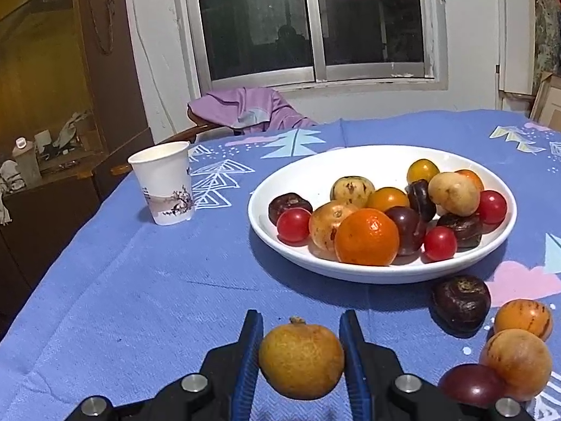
When packing a bag, which of the paper cup or the yellow-brown round fruit at (301, 363) is the bulkier item to fit in?
the paper cup

If a tape measure were stretched from the paper cup to the yellow-brown round fruit at (301, 363), which way would it unroll in the image, left or right?
right

If you cut the photo vertically between the paper cup and the yellow-brown round fruit at (301, 363), would the yellow-brown round fruit at (301, 363) be on the left-hand piece?
no

Is the yellow-brown round fruit at (301, 363) more likely than the paper cup to fit entirely within the robot hand?
yes

